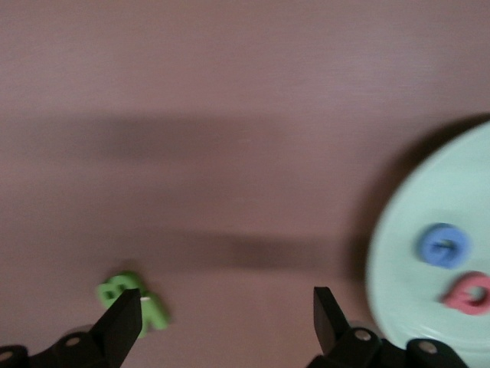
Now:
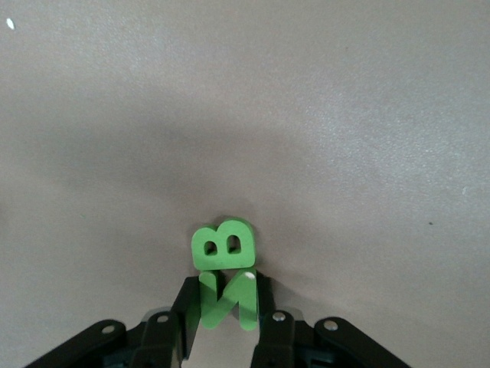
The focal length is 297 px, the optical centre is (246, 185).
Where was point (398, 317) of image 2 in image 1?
[235, 287]
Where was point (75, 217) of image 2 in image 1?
[18, 299]
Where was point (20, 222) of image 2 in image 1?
out of view
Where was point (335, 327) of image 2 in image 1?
on the gripper
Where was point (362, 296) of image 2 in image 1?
[207, 282]
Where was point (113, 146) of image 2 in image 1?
[18, 250]
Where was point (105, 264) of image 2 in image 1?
[50, 319]
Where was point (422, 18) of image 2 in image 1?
[155, 104]
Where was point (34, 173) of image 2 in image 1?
out of view
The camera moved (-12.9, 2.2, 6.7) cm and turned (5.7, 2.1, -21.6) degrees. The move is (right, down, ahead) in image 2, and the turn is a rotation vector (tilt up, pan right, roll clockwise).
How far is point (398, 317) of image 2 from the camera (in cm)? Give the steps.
In image 1: (235, 287)
Lens distortion: small
Corrected for the turn = (235, 287) rotated by (-5.7, -2.1, 21.6) degrees = (180, 307)
Shift in x = 180 - 398 = -218 px
Pixels from centre = 180 - 246 = -66 px
Depth = (focal length × move right - pixels from centre × move ahead) / shift = (297 × (-12.9) - (-66) × 6.7) / (-218) = (-3831.3 - (-442.2)) / (-218) = -3389.1 / (-218) = 15.5 cm
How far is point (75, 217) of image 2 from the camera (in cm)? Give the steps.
In image 1: (18, 299)
Lens distortion: small
Corrected for the turn = (18, 299) rotated by (-5.7, -2.1, 21.6) degrees = (-40, 236)
Shift in x = -40 - 75 = -115 px
Pixels from centre = -40 - 246 = -286 px
Depth = (focal length × move right - pixels from centre × move ahead) / shift = (297 × (-12.9) - (-286) × 6.7) / (-115) = (-3831.3 - (-1916.2)) / (-115) = -1915.1 / (-115) = 16.7 cm
